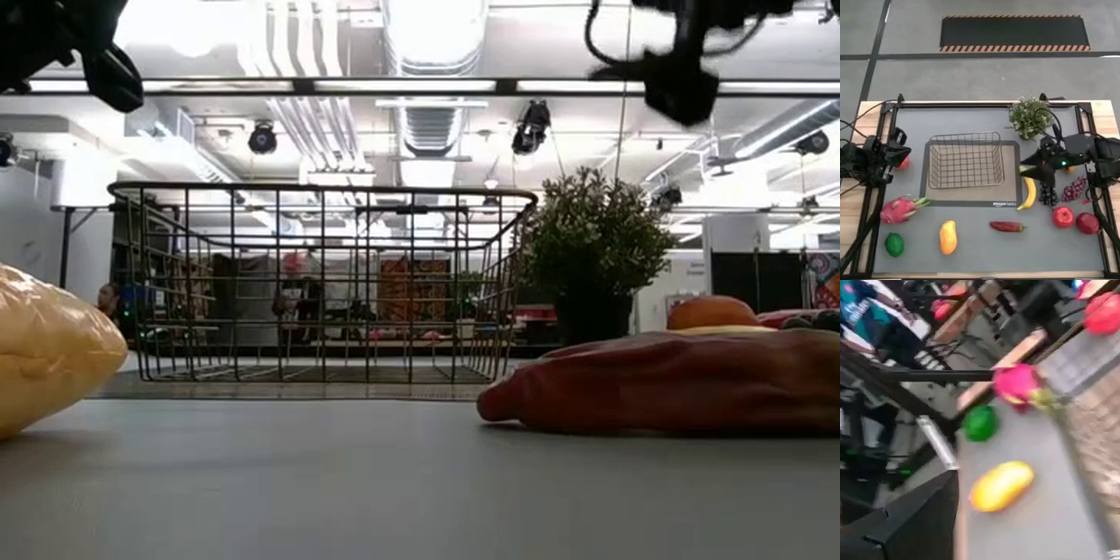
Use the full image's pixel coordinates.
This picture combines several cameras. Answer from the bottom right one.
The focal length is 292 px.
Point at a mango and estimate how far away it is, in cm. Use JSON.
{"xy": [1002, 484], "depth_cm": 45.9}
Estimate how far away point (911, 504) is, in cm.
7.7
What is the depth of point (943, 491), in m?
0.089
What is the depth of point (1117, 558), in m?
0.326
